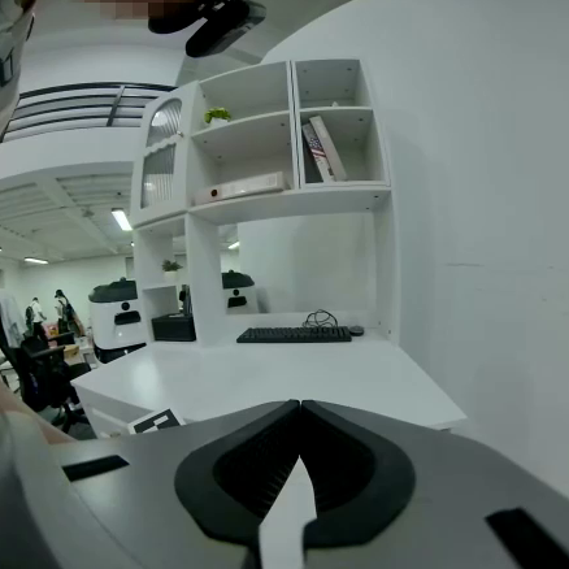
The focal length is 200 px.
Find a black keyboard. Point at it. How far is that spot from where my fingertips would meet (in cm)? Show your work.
Where the fingertips would meet: at (294, 399), depth ≈ 10.7 cm
Black keyboard: at (283, 334), depth ≈ 72.2 cm
Forward = object depth − fingertip depth = 72.2 − 10.7 = 61.5 cm
Right of the fingertips ≈ -7.6 cm
Down from the fingertips ≈ 5.0 cm
Total distance = √(forward² + right² + down²) = √(61.5² + (-7.6)² + 5.0²) = 62.2 cm
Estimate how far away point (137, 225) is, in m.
0.594
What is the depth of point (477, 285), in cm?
55.1
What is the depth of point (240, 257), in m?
1.759
